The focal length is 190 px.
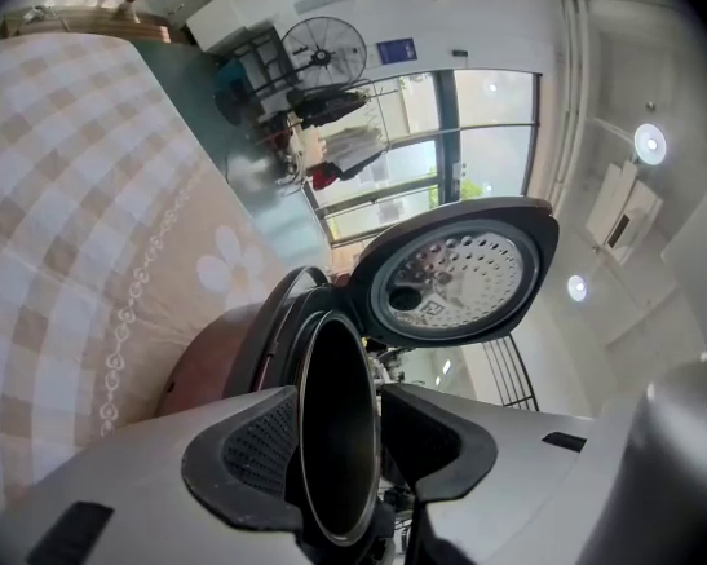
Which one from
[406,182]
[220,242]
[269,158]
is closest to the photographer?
[220,242]

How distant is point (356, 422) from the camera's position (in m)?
0.256

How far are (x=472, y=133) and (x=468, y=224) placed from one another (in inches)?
147.53

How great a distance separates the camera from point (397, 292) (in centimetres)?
25.5

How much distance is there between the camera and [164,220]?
7.49 inches

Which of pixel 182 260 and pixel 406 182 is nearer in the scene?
pixel 182 260

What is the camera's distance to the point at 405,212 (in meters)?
3.643

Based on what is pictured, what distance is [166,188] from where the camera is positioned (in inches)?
7.62

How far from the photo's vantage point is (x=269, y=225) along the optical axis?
1.872m

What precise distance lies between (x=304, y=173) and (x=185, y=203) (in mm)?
2751

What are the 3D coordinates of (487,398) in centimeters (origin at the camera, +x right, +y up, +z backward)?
(284.8, -238.1, -330.7)

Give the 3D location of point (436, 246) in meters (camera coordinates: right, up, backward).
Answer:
(0.088, 0.039, -0.201)

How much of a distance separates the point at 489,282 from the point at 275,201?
7.727 feet

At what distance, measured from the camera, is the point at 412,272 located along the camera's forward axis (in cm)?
23.0

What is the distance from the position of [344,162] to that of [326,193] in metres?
0.953

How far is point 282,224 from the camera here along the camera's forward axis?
216.6 centimetres

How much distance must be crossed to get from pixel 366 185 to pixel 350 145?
0.975m

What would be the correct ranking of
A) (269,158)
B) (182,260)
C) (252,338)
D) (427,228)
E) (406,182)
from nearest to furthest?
(252,338), (427,228), (182,260), (269,158), (406,182)

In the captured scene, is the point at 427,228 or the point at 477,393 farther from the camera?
the point at 477,393

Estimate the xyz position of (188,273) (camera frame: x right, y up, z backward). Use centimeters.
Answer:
(-22.5, 1.5, -21.7)

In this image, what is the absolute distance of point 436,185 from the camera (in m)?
3.235

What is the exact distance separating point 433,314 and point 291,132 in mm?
2903

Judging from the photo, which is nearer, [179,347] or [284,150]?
[179,347]
